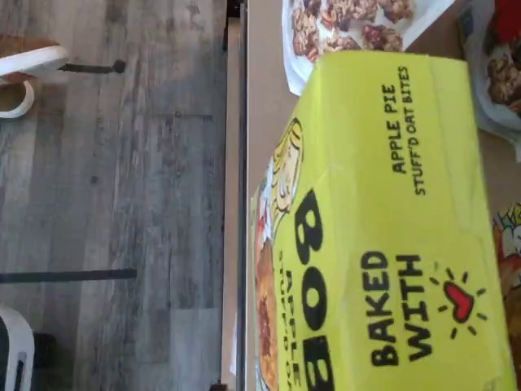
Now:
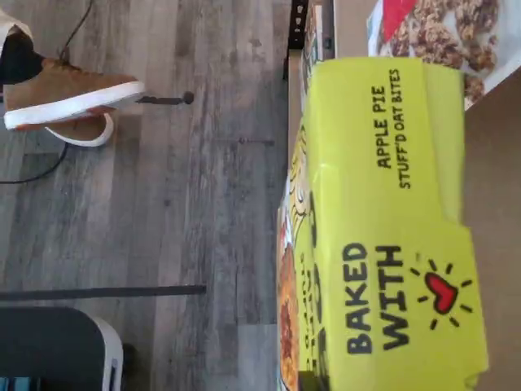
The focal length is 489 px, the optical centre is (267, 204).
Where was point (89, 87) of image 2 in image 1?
[3, 51]
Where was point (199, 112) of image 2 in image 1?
[131, 83]
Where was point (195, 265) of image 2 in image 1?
[125, 247]
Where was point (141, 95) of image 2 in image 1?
[63, 62]
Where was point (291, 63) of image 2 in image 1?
[231, 32]
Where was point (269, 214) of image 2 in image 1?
[206, 193]
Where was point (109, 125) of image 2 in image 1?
[29, 95]
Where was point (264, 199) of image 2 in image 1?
[201, 178]
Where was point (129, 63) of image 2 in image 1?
[55, 27]
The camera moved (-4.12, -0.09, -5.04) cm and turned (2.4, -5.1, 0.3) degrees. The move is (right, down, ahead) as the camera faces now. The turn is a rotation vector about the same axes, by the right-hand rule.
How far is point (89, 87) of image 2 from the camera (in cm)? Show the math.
Match in image 1: (3, 51)
Lens distortion: small
Corrected for the turn = (3, 51) rotated by (-2.4, 5.1, -0.3) degrees = (59, 80)
Shift in x = 59 − 89 = -30 px
Pixels from centre = 59 − 267 = -208 px
Depth = (focal length × move right − pixels from centre × move ahead) / shift = (489 × (-4.12) − (-208) × (-5.04)) / (-30) = (-2014.68 − 1048.32) / (-30) = -3063 / (-30) = 102.1 cm
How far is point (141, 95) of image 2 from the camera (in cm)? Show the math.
Match in image 1: (63, 62)
Lens distortion: small
Corrected for the turn = (63, 62) rotated by (-2.4, 5.1, -0.3) degrees = (114, 89)
Shift in x = 114 − 141 = -27 px
Pixels from centre = 114 − 267 = -153 px
Depth = (focal length × move right − pixels from centre × move ahead) / shift = (489 × (-4.12) − (-153) × (-5.04)) / (-27) = (-2014.68 − 771.12) / (-27) = -2785.8 / (-27) = 103.2 cm
